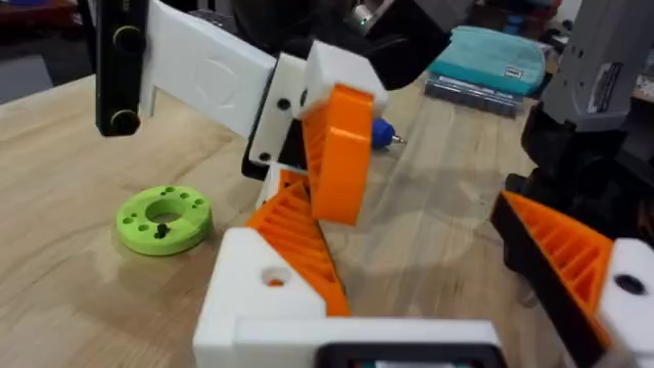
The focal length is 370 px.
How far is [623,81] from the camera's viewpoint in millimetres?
320

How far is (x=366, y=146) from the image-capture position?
147 millimetres

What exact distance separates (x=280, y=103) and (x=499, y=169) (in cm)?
45.0

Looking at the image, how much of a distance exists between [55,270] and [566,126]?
481mm

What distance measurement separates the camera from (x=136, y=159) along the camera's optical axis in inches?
18.41

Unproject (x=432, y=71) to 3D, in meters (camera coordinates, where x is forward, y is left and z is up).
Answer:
(0.790, -0.230, 0.248)

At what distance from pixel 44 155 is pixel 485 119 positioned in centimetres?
71.4

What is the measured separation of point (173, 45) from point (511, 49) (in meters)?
0.741

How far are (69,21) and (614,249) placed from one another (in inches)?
144.60

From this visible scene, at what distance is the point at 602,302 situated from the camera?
5.08 inches

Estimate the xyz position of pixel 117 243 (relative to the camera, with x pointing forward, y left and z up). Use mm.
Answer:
(358, 199, -54)

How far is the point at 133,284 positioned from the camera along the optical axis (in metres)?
0.324

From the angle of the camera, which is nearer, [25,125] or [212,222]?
[212,222]

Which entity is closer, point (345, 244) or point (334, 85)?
point (334, 85)

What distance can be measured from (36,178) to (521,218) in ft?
1.575

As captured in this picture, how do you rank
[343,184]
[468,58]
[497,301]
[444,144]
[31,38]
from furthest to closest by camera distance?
[31,38] > [468,58] > [444,144] > [497,301] > [343,184]

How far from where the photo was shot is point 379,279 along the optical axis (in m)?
0.367

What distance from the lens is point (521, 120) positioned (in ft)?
2.436

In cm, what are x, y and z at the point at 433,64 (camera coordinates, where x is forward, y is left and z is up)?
(77.6, -22.8, 25.6)

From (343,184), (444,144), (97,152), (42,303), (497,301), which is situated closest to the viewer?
(343,184)

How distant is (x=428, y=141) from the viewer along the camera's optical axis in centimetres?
61.6

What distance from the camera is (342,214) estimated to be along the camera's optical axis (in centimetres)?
14.6

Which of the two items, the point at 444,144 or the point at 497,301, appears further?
the point at 444,144
